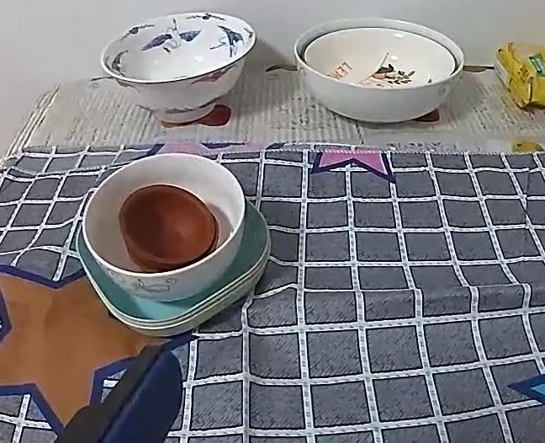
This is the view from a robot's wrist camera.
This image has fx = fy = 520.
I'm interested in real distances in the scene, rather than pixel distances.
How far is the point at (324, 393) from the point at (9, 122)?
66.1 centimeters.

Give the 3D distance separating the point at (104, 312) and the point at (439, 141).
37.6 centimeters.

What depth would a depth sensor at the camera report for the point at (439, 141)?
53.0 centimeters.

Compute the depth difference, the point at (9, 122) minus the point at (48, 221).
27.1 centimeters.

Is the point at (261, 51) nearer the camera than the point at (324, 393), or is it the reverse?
The point at (324, 393).

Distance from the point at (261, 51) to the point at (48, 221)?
36.8 centimeters.

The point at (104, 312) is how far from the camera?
38.7 centimeters.

